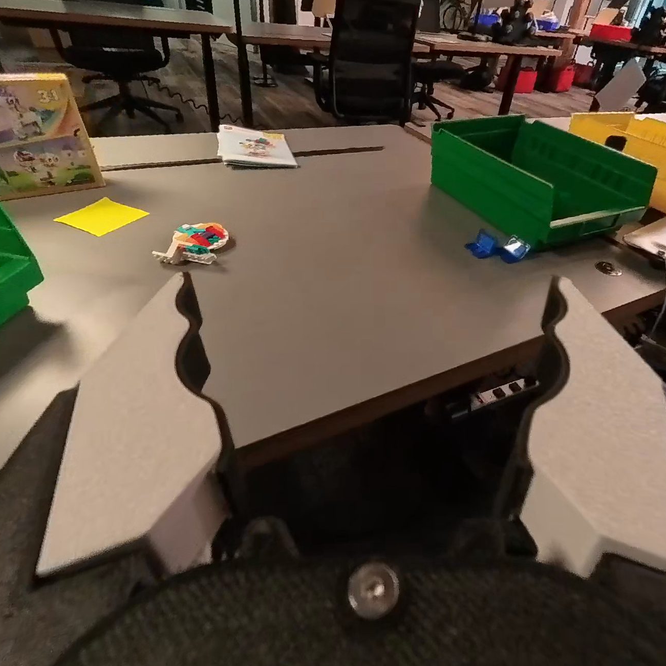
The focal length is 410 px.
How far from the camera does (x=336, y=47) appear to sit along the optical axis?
203.8 centimetres

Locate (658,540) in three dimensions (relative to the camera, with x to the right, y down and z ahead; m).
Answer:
(0.047, 0.029, 0.056)

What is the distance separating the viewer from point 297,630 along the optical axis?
0.05 m

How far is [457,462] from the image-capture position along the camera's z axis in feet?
3.52

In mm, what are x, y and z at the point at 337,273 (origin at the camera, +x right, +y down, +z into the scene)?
(10, -76, 493)

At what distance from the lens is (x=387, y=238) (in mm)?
562

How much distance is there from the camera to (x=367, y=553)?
0.92 metres

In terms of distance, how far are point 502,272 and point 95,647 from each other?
0.53 metres

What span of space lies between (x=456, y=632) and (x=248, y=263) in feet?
1.58

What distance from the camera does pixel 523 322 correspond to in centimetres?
43.2

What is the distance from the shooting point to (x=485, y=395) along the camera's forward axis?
3.807ft

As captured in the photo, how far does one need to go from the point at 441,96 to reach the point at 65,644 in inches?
214.72

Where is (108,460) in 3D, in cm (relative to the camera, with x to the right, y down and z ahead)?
(-3.7, 2.1, 7.6)

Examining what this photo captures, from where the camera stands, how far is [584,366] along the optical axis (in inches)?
3.35

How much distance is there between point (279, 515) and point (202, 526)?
98.9cm

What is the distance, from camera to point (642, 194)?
549mm

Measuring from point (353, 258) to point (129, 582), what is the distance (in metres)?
0.48
